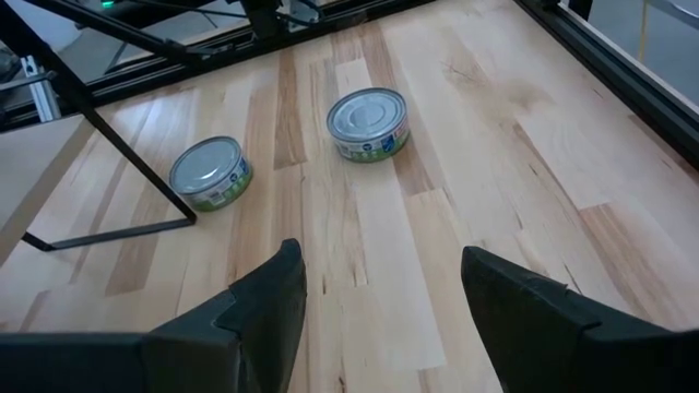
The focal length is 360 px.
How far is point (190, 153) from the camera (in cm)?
40.9
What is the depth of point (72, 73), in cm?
59.1
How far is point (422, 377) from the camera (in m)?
0.235
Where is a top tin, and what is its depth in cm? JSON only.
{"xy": [365, 116], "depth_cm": 37.0}
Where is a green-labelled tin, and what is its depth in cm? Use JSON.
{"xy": [212, 169], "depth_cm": 37.9}
